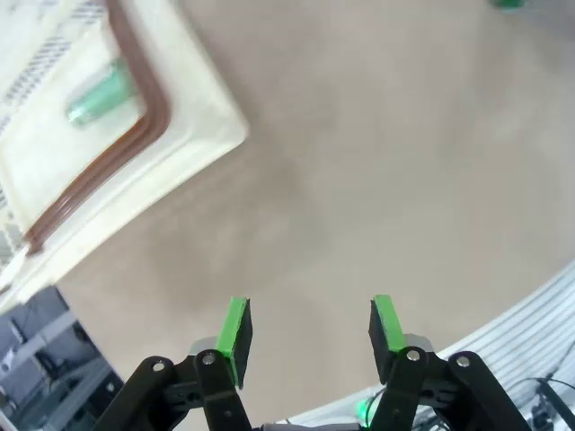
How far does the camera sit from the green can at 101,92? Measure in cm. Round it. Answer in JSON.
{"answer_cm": 30}
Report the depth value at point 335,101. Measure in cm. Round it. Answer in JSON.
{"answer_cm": 33}
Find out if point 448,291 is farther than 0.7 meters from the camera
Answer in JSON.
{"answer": false}
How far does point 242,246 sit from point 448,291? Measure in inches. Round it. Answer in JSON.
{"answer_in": 10}
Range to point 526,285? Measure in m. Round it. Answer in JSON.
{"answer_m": 0.35}
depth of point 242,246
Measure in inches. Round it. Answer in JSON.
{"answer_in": 15}
